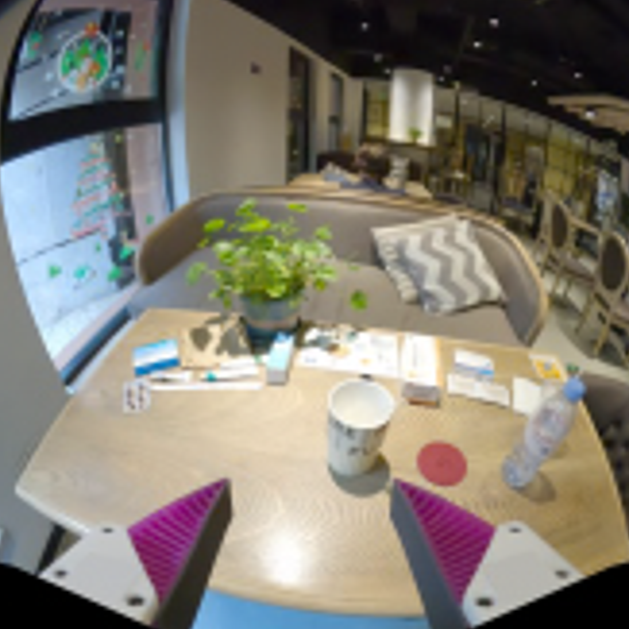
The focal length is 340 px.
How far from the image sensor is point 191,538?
0.087 metres

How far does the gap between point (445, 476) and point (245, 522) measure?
32.0 cm

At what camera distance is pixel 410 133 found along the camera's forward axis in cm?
441.0

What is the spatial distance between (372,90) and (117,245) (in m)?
5.805

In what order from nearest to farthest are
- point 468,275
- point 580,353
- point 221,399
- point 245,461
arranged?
point 245,461 → point 221,399 → point 468,275 → point 580,353

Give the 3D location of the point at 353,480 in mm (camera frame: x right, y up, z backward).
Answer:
(59, -250, -466)

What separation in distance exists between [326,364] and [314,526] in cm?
35.5

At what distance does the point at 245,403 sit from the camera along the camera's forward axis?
59.8 centimetres

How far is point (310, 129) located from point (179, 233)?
357.1cm

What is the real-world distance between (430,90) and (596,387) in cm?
503.2

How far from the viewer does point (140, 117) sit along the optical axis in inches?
53.74

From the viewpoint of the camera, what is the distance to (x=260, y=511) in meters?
0.415

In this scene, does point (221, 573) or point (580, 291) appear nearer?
point (221, 573)

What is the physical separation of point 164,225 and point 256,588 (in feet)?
5.065

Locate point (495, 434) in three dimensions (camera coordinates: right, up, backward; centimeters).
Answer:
(34.4, -21.5, -54.0)

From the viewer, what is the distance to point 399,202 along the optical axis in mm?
1587

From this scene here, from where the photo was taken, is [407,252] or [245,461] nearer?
[245,461]

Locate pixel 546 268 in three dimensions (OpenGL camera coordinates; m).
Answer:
(2.601, 0.614, -3.128)

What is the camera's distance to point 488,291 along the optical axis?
4.433 ft

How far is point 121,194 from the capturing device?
1405 mm

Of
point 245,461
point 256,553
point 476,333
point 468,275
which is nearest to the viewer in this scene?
point 256,553

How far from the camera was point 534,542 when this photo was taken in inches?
2.74

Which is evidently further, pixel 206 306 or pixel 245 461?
pixel 206 306
